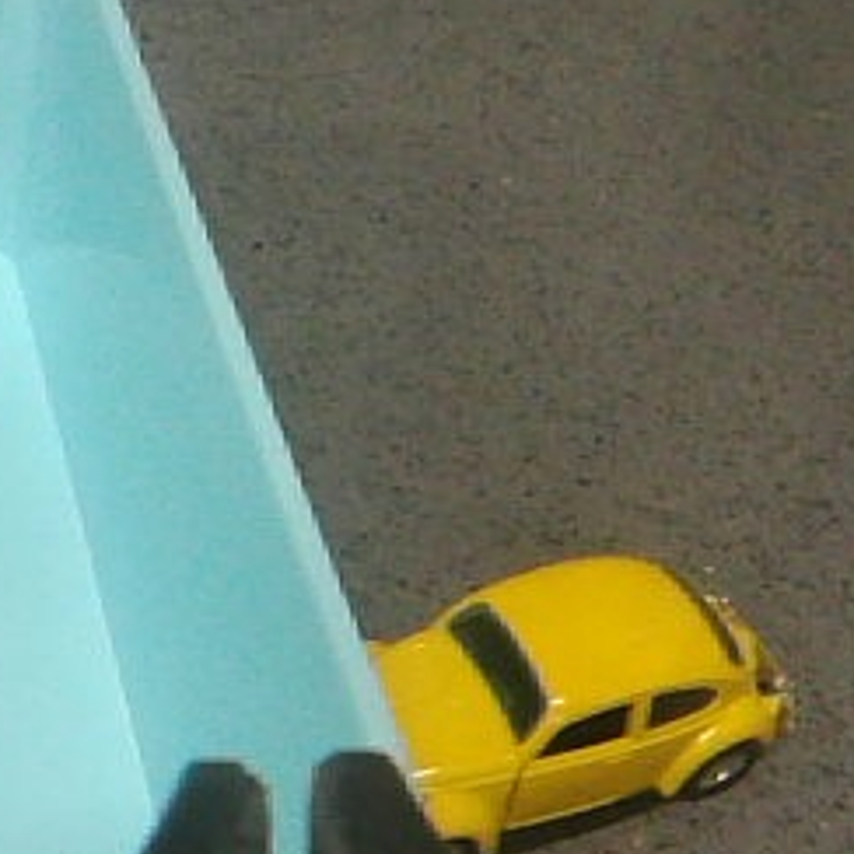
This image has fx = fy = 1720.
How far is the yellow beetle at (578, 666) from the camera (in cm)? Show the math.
Actual size ~ 4.6 cm
Edges: (546, 569), (622, 795)
Apparent size = sqrt((622 - 546)**2 + (795 - 569)**2) = 238 px
Depth = focal length * actual size / apparent size = 1720 * 4.6 / 238 = 33.2 cm
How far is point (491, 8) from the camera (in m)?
0.583
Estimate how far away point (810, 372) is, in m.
0.471
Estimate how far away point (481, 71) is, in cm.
55.6
